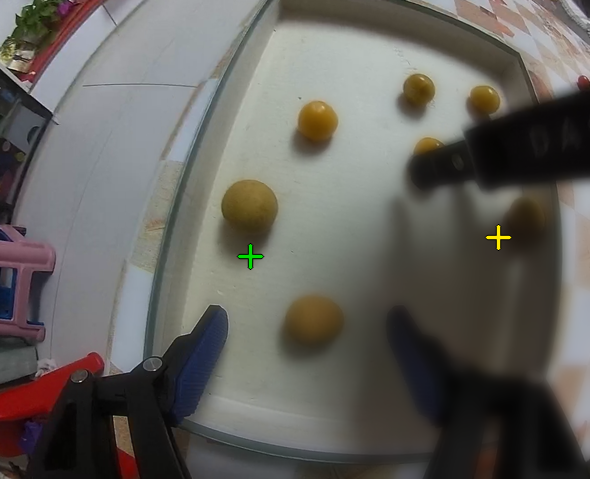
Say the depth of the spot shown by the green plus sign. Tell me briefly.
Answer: 138 mm from the camera.
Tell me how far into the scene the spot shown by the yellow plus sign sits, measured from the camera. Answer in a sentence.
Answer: It's 138 mm away.
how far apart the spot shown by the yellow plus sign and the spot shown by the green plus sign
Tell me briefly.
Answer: About 150 mm, straight-line.
